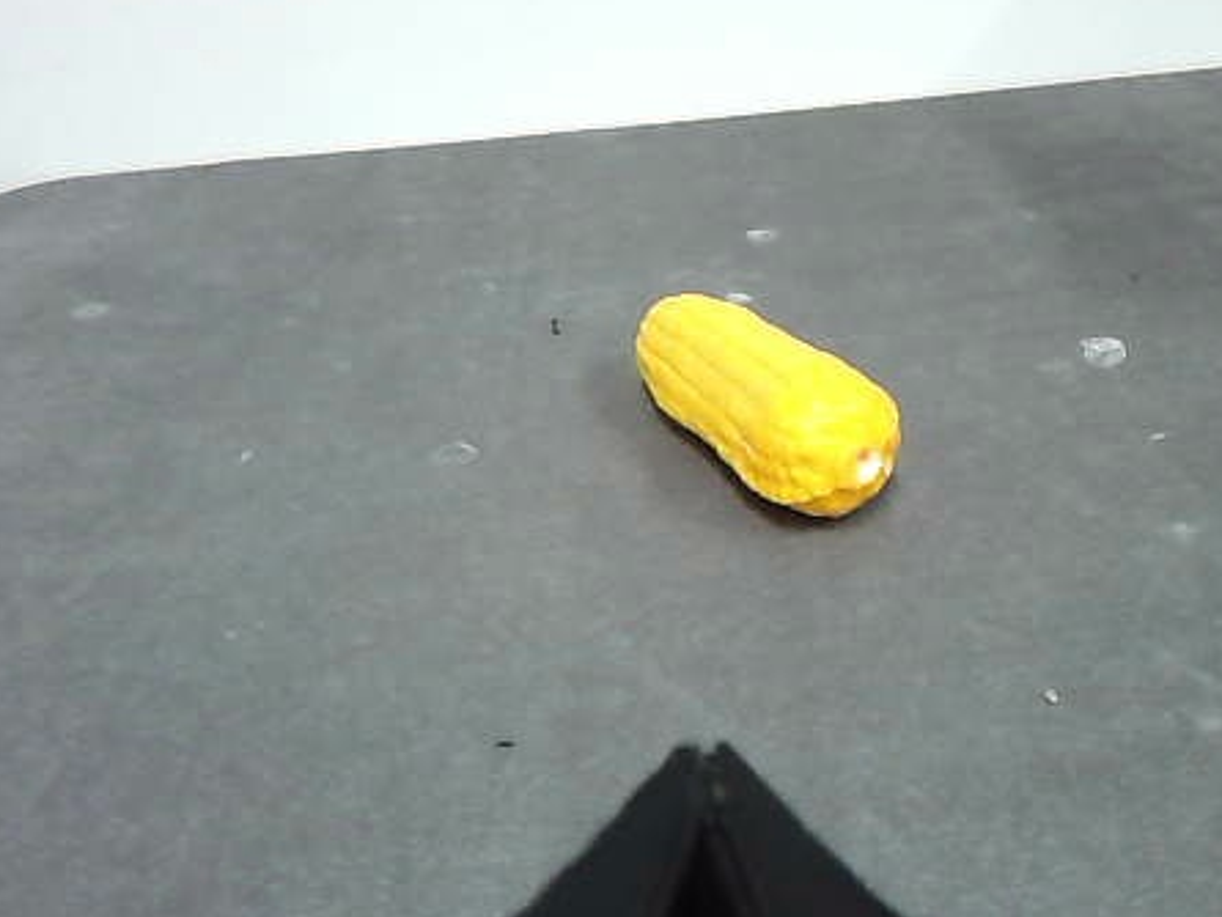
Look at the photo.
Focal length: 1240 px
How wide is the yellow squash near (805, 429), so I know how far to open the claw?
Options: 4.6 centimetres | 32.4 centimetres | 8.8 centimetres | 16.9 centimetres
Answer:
4.6 centimetres
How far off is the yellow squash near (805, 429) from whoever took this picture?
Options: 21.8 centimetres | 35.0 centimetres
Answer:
35.0 centimetres
